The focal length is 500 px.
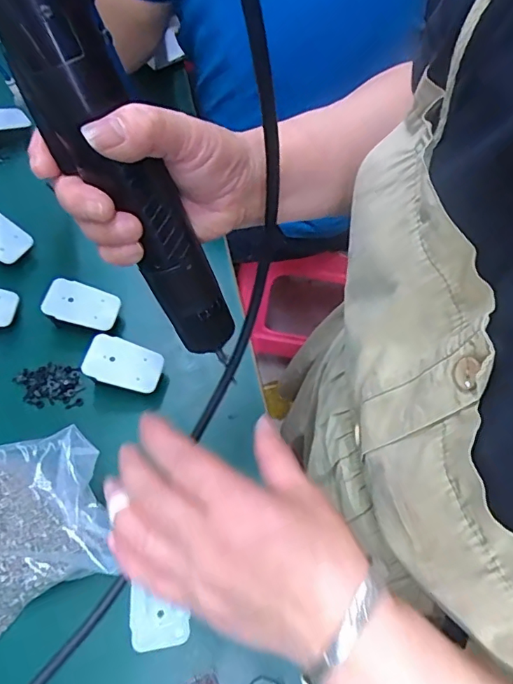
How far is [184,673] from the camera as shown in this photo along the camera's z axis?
393mm

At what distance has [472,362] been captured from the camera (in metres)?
0.201

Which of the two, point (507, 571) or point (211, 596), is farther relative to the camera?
point (211, 596)

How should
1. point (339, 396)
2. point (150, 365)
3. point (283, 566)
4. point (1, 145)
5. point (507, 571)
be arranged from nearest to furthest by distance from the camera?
point (507, 571) → point (283, 566) → point (339, 396) → point (150, 365) → point (1, 145)

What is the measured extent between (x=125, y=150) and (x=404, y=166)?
0.435ft

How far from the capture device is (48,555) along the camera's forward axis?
1.270ft

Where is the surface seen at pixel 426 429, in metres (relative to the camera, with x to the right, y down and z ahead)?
(0.075, 0.038, 0.219)

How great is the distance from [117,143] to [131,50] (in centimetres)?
45.0

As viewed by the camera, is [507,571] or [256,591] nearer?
[507,571]

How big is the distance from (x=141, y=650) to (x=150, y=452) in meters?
0.233

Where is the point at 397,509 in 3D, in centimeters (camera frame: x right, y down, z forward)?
(6.7, 7.9, 23.8)

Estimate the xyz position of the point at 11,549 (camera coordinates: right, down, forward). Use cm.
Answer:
(-17.8, 15.1, 38.3)

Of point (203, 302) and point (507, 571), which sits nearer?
point (507, 571)

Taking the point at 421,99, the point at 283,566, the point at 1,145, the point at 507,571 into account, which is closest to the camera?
the point at 507,571

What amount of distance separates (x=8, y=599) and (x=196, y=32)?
62.0 cm

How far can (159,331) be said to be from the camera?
543mm

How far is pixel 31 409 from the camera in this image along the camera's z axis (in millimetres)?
499

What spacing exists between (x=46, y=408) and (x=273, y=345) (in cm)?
76.9

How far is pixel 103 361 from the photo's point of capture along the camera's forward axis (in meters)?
0.484

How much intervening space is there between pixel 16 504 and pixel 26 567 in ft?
0.156

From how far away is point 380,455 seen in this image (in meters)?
0.247

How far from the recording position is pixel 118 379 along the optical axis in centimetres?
48.3

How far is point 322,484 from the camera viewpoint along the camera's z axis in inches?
15.68
